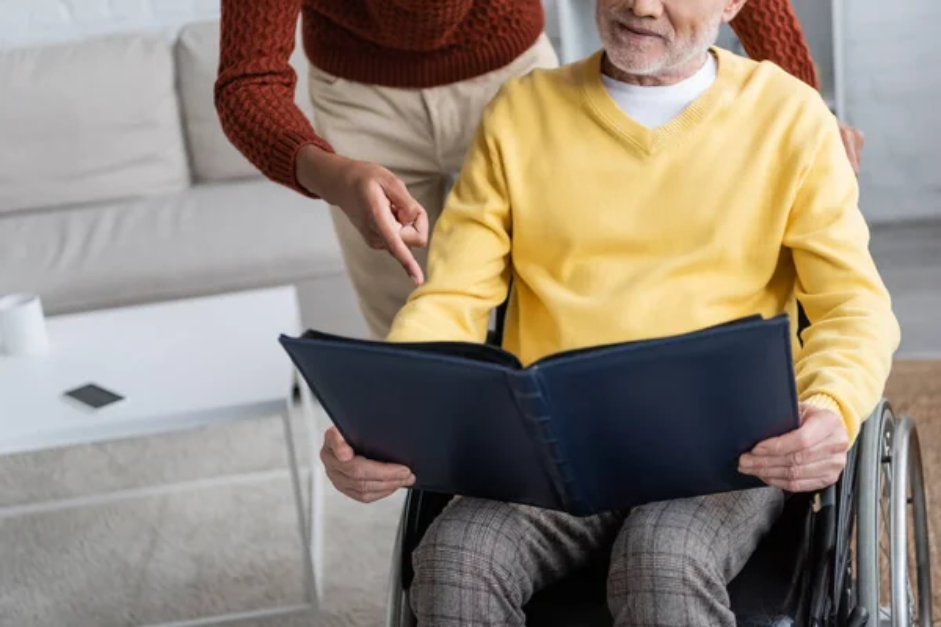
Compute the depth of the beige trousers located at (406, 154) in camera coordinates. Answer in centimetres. 314.6 centimetres
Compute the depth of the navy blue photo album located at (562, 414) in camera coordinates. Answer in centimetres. 241.7 centimetres
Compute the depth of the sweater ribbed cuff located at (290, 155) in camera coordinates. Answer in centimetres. 289.7 centimetres
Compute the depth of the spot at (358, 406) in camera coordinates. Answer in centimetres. 253.0 centimetres
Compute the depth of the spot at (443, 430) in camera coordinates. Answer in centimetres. 250.7 centimetres
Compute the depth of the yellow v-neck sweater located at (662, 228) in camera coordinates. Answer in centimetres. 278.7 centimetres
